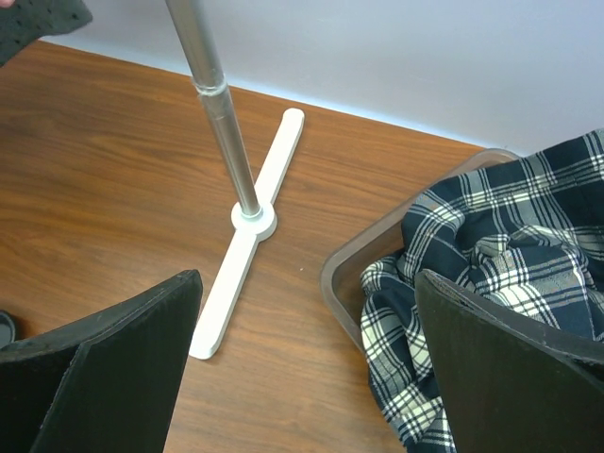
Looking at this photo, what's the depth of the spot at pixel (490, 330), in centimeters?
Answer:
Estimated at 8.7 cm.
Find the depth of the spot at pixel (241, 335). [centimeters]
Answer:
Looks like 45.4 cm.
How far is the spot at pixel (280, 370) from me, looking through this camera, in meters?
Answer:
I'd say 0.439 m.
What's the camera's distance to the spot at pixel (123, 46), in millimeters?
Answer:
That's 621 mm.
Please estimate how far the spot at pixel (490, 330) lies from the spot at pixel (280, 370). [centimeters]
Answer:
approx 38.7 cm
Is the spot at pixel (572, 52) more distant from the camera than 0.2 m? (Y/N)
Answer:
Y
